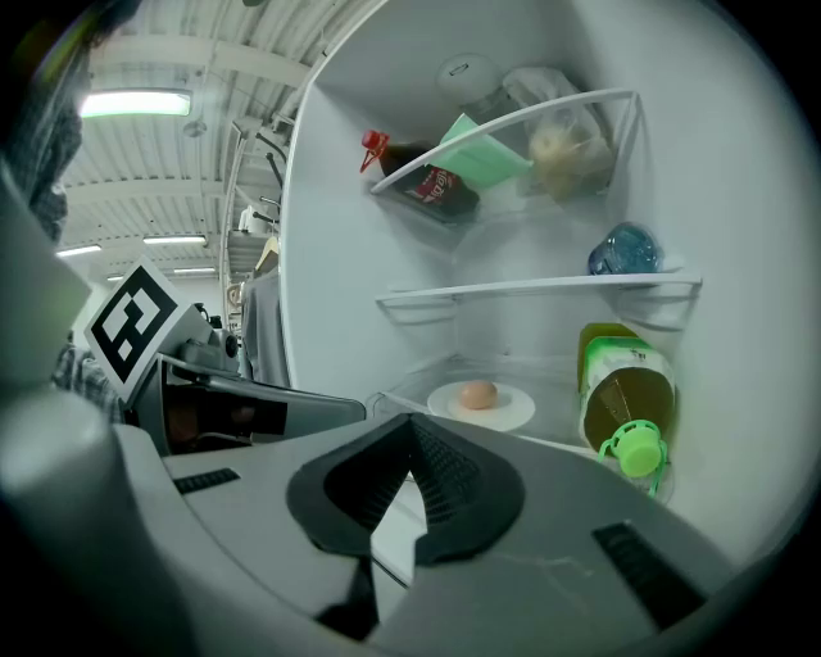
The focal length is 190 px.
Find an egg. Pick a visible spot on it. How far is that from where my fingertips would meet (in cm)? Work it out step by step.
Where the fingertips would meet: at (399, 416), depth ≈ 10.7 cm
Egg: at (477, 395), depth ≈ 25.6 cm
Forward = object depth − fingertip depth = 25.6 − 10.7 = 14.9 cm
Right of the fingertips ≈ 10.0 cm
Down from the fingertips ≈ 4.7 cm
Distance = √(forward² + right² + down²) = √(14.9² + 10.0² + 4.7²) = 18.5 cm
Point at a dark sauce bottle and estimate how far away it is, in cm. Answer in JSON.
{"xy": [422, 179], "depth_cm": 28.9}
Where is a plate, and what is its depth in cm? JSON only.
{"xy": [509, 412], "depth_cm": 24.8}
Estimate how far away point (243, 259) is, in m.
1.010
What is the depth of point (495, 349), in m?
0.471
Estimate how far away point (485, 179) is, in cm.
27.5
